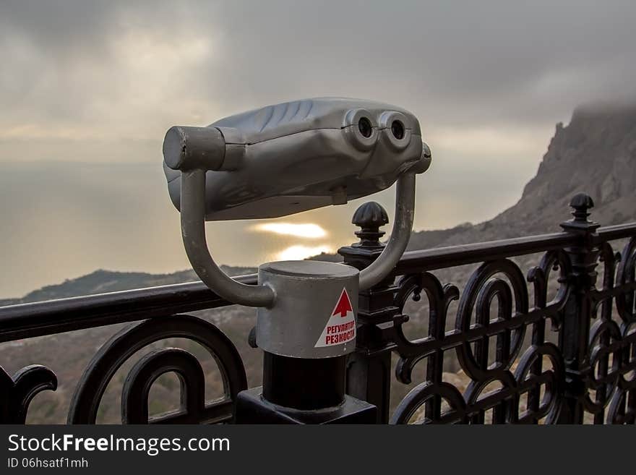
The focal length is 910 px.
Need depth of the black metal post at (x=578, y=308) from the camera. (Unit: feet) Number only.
11.3
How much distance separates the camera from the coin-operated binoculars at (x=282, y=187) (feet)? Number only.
5.2
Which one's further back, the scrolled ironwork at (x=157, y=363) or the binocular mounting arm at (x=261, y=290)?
scrolled ironwork
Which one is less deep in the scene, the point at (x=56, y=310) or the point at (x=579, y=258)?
point at (x=56, y=310)
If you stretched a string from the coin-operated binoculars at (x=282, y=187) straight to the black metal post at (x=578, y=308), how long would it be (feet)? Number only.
7.1
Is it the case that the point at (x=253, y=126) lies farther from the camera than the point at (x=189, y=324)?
No
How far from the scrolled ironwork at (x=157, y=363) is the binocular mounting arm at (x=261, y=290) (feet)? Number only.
1.7
